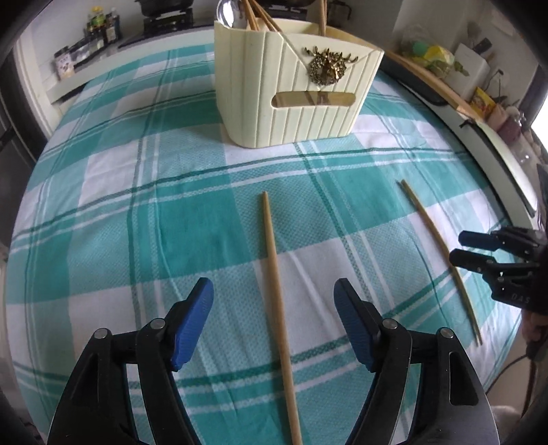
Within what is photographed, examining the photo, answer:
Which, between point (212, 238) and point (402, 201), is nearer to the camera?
point (212, 238)

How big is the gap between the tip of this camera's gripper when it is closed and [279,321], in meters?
0.032

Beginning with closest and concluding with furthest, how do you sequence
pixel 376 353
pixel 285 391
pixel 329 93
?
pixel 376 353
pixel 285 391
pixel 329 93

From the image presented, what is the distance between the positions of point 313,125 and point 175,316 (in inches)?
8.49

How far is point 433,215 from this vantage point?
0.203 meters

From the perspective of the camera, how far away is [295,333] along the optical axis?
5.31 inches

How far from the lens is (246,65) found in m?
0.131

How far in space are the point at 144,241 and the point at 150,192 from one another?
1.98 inches

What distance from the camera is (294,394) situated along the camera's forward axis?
0.367 feet

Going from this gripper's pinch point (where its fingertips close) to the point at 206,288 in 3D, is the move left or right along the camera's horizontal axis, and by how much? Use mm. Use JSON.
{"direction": "left", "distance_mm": 35}

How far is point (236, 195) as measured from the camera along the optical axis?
184 mm

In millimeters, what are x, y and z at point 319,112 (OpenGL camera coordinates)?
(49, 119, -194)

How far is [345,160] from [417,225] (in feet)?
0.361

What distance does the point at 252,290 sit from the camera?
0.146 m

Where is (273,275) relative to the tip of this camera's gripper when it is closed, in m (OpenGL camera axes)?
(0.001, -0.001, -0.022)

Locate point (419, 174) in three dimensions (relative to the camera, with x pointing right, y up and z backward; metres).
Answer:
(0.203, 0.073, -0.234)

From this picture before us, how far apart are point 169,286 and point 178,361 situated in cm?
8.9

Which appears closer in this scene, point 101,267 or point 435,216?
point 101,267

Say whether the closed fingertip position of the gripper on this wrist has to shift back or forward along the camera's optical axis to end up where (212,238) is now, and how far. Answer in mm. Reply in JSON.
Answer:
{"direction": "forward", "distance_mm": 31}

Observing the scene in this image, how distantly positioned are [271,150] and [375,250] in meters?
0.144

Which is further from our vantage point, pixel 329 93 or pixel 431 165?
pixel 431 165

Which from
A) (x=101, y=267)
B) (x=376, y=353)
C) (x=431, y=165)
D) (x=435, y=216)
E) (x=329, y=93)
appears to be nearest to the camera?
(x=376, y=353)

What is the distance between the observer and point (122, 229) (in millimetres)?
154

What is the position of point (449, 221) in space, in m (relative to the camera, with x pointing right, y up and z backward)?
(0.230, 0.007, -0.203)

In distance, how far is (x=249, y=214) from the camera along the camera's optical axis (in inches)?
6.92

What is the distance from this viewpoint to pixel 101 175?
0.583ft

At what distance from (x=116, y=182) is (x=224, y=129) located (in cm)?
13.6
